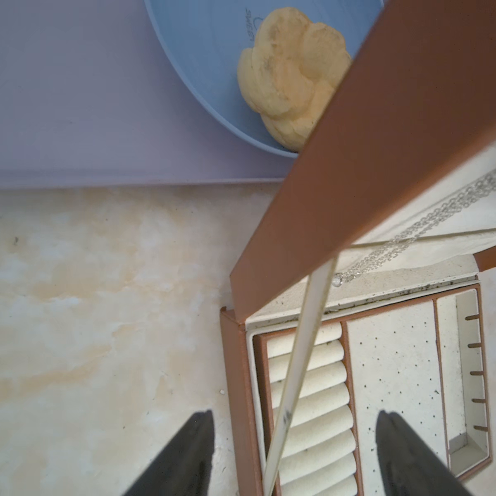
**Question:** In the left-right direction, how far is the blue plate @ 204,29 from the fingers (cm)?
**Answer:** 5.9 centimetres left.

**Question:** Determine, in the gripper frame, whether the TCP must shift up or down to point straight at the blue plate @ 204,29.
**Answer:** Up.

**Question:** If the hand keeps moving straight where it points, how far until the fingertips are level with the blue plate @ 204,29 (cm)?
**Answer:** 18.7 centimetres.

